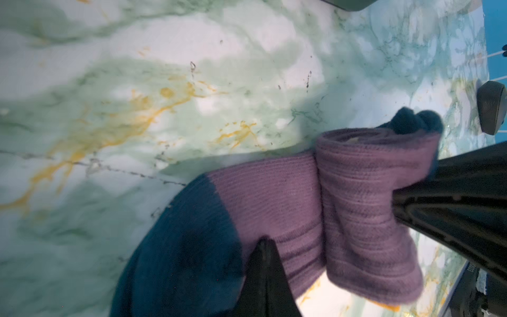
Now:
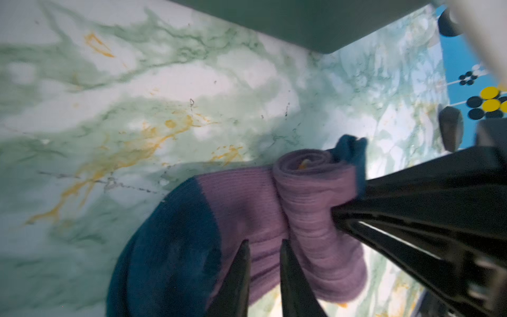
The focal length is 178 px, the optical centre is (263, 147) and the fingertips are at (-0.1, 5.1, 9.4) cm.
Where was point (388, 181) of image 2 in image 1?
[466, 160]
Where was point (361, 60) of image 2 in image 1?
[394, 23]
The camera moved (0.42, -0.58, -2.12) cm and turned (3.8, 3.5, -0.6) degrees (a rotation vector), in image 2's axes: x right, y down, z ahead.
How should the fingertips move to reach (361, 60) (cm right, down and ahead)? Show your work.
Same point in image 1: (394, 23)
Lens distortion: small
Corrected for the turn = (394, 23) rotated by (-3.8, -3.5, 0.6) degrees = (374, 45)
Disparity in y = 45 − 60 = -15 px
Pixels from centre = 45 − 147 = -102 px
Depth = (focal length × move down − pixels from centre × move ahead) / disparity = (178 × (-0.58) − (-102) × (-2.12)) / (-15) = (-103.24 − 216.24) / (-15) = -319.48 / (-15) = 21.3 cm
Right of the camera ≈ 11.7 cm
Down from the camera ≈ -9.6 cm
From the fingertips = (right, down, depth) − fingertips = (11.7, -9.6, 21.3) − (-0.1, 5.1, 9.4) = (11.8, -14.7, 11.9) cm
Would the fingertips close on that exact spot? no
